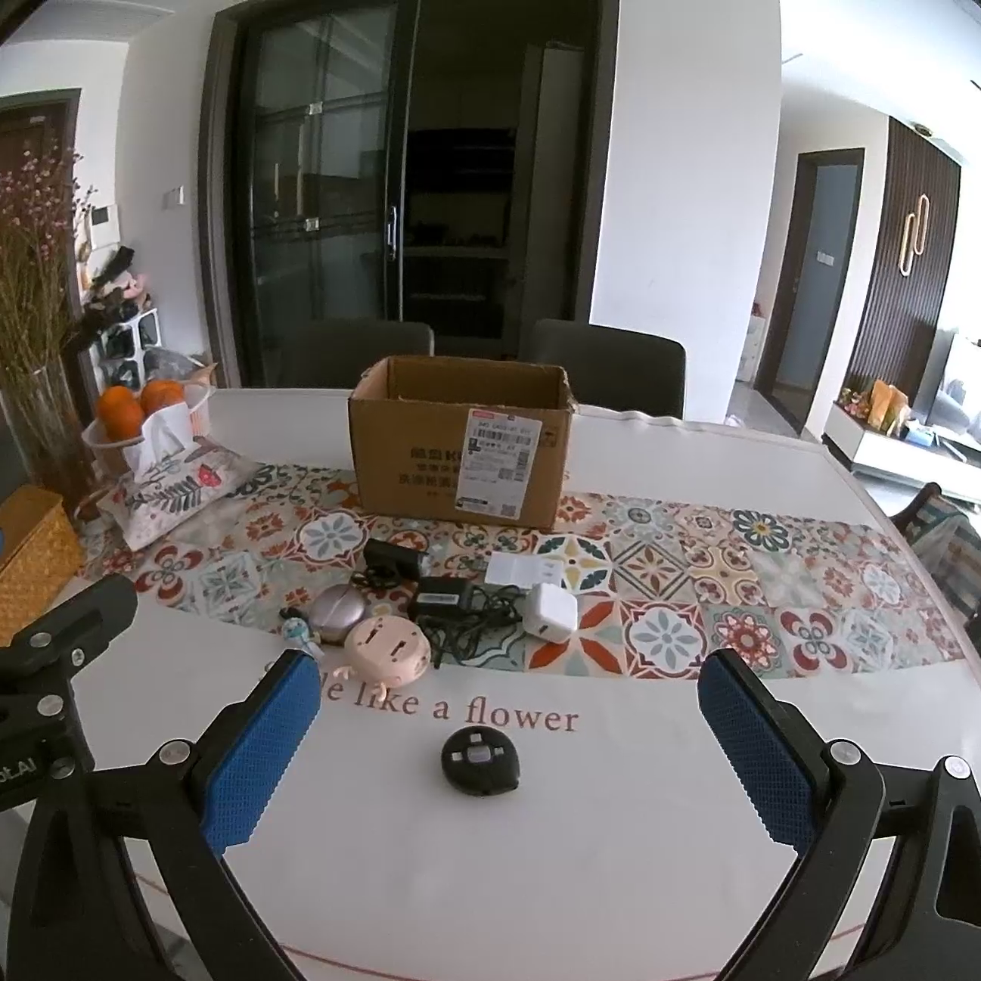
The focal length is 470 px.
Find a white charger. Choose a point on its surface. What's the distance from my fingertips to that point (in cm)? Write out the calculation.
Where the fingertips would meet: pixel (512, 650), depth ≈ 12.9 cm
White charger: pixel (550, 613), depth ≈ 40.2 cm
Ahead = object depth − fingertip depth = 40.2 − 12.9 = 27.3 cm
Right of the fingertips ≈ 3.5 cm
Down from the fingertips ≈ 4.3 cm
Total distance = √(ahead² + right² + down²) = √(27.3² + 3.5² + 4.3²) = 27.9 cm
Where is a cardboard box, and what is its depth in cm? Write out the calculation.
Position in the image: (449, 439)
Edge pixels: (350, 429), (566, 448)
Span in pixels = √((566 − 350)² + (448 − 429)²) = 217 px
Real span ≈ 23.5 cm
Distance = focal length × real span ÷ span in pixels = 470 × 23.5 ÷ 217 = 50.9 cm
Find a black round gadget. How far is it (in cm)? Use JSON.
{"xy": [479, 759], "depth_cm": 29.7}
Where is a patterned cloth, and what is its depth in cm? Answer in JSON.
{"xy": [672, 582], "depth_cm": 49.3}
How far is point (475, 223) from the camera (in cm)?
164.1
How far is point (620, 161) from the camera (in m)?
1.17
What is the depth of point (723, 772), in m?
0.31
